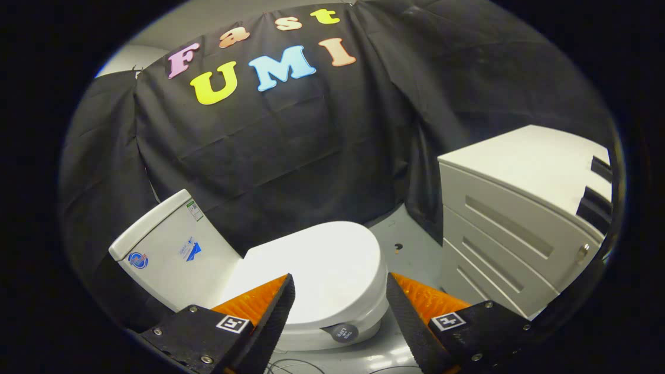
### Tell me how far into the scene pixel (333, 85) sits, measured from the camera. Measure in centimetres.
95

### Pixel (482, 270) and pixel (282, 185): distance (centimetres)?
96

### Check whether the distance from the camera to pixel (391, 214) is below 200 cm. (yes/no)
Yes.

